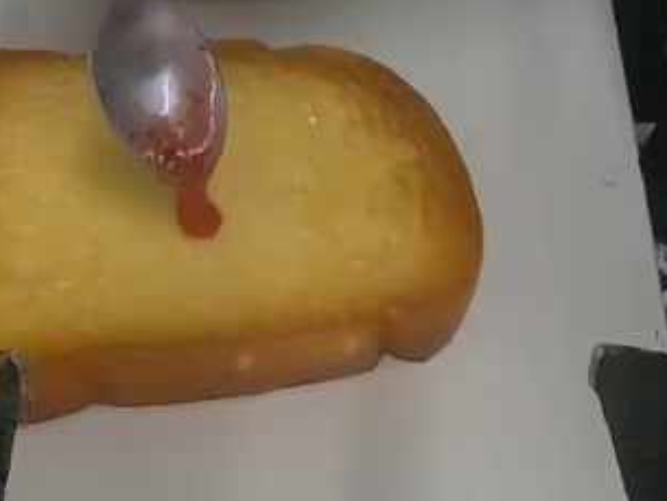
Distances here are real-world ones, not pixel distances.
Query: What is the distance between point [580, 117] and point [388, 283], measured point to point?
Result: 11.2 cm
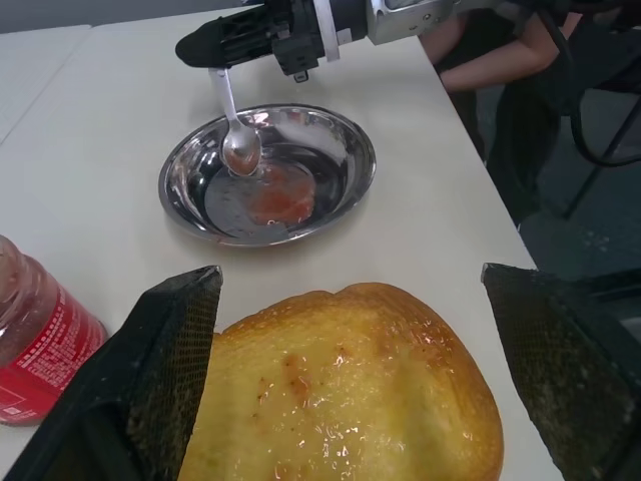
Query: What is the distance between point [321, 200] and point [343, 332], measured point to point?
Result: 10.7 cm
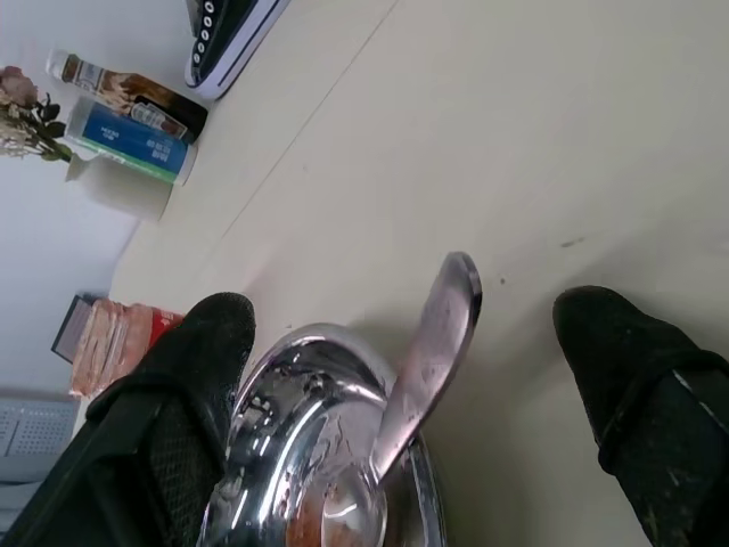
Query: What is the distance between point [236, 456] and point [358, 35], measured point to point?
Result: 24.8 cm
